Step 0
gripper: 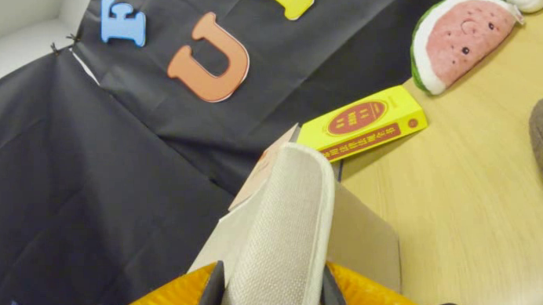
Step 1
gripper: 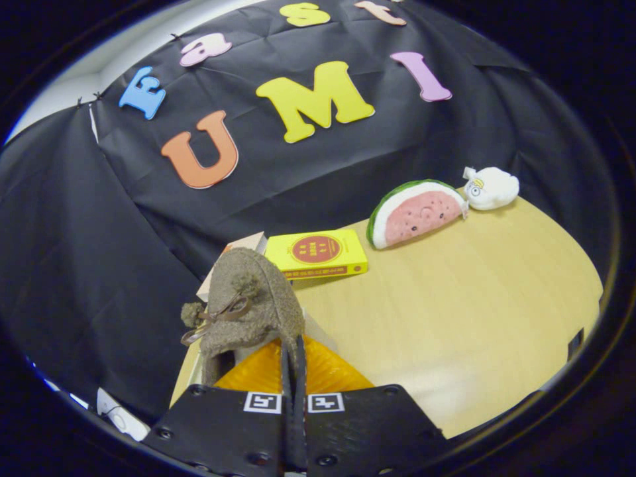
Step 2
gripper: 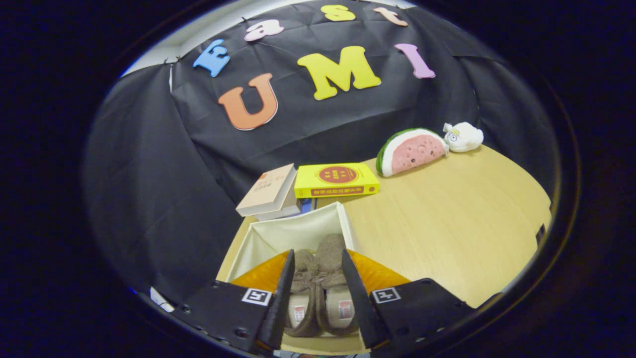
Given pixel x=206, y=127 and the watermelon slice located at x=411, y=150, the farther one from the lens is pixel x=206, y=127.
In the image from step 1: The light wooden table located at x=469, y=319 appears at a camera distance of 0.303 m.
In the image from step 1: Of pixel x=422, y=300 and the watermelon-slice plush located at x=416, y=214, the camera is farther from the watermelon-slice plush located at x=416, y=214.
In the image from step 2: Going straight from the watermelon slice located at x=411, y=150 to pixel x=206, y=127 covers 1.009 m.
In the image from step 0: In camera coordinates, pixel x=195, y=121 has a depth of 0.961 m.
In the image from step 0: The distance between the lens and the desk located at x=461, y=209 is 0.224 m.
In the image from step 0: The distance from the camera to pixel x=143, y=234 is 0.812 m.
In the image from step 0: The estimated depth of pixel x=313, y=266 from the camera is 0.121 m.
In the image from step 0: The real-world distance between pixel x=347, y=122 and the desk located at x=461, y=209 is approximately 0.308 m.
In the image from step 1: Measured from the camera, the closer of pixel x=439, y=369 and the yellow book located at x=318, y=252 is pixel x=439, y=369.
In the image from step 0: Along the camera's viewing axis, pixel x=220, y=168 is 1.034 m out.
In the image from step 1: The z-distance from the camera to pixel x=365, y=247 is 0.613 m.
